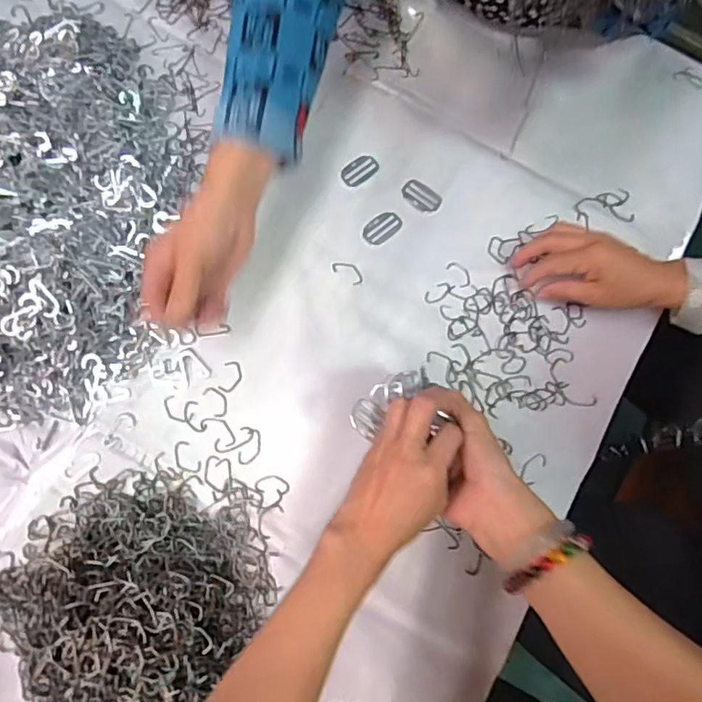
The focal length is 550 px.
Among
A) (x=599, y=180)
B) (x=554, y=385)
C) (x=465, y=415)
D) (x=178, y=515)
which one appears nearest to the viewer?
(x=465, y=415)

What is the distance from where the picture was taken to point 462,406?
0.451m

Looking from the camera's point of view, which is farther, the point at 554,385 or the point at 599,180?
the point at 599,180

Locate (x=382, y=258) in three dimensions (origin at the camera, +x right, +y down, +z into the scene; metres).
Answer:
(0.035, -0.101, 0.607)

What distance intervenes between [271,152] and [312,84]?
7.9 centimetres

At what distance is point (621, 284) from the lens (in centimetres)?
51.5

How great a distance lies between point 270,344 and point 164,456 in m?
0.152

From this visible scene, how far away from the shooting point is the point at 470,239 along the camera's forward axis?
0.621m

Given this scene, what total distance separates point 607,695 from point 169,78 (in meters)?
0.733

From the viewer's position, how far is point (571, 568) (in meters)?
0.370

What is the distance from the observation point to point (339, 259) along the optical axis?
23.73 inches

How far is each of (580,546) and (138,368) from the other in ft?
1.416

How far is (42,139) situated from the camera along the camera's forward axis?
56.8cm

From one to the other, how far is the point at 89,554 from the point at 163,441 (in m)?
0.117

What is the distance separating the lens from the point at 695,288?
1.623ft

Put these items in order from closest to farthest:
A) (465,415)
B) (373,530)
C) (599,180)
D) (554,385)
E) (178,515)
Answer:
(373,530) → (465,415) → (178,515) → (554,385) → (599,180)

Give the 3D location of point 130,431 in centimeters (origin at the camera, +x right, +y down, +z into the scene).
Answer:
(-21.8, 7.9, 54.8)

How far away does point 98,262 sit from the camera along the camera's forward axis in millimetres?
553

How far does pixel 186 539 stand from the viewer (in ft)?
1.644

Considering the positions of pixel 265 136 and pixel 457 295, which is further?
pixel 457 295

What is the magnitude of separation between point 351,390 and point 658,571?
1.477ft

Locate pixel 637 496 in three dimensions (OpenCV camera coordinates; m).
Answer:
(0.360, 0.183, 0.698)
